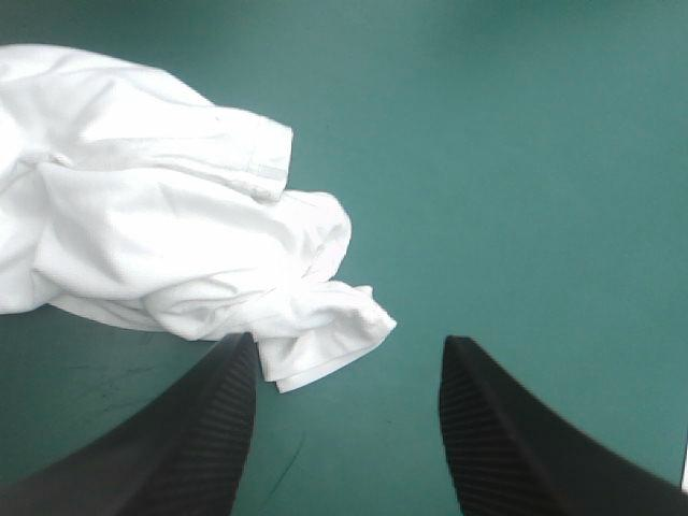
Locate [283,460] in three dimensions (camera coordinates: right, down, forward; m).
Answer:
(-0.037, 0.142, 0.334)

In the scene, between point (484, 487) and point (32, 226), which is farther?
point (32, 226)

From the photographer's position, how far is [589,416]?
391mm

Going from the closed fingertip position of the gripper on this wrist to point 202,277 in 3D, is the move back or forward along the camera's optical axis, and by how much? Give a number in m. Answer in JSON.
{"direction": "forward", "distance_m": 0.213}

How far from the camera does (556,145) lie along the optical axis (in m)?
0.429

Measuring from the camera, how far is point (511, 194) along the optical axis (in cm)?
41.0

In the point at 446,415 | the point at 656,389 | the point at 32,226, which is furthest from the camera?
the point at 656,389

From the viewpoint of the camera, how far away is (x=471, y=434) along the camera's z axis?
0.099 m

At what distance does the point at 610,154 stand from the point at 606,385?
0.184m

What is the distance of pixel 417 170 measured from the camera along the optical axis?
0.395m

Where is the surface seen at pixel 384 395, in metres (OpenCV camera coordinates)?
(0.028, 0.109, 0.357)

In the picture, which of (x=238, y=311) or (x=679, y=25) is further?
(x=679, y=25)

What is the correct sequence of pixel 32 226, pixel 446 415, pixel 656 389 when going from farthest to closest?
pixel 656 389 > pixel 32 226 > pixel 446 415

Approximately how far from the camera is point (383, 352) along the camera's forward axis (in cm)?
36.2

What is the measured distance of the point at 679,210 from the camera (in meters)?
0.446

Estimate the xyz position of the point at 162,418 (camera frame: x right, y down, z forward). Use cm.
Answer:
(-2.8, 2.9, 8.3)

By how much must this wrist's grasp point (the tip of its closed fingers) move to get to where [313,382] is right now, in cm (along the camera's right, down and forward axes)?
(-2.1, 6.5, 22.4)

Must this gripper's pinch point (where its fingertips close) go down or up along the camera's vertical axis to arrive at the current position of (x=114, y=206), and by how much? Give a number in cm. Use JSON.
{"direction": "up", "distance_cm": 4.9}

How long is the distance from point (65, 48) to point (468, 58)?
0.291 metres

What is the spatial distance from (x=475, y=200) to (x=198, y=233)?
0.204 m

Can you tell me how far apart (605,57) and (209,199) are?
0.354m

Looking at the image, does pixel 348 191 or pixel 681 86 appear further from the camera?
pixel 681 86

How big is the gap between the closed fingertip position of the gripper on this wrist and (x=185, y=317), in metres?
0.232

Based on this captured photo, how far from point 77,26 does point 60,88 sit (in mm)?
47

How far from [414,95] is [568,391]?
0.248 meters

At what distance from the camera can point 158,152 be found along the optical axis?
350mm

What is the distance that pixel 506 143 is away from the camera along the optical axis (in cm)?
41.8
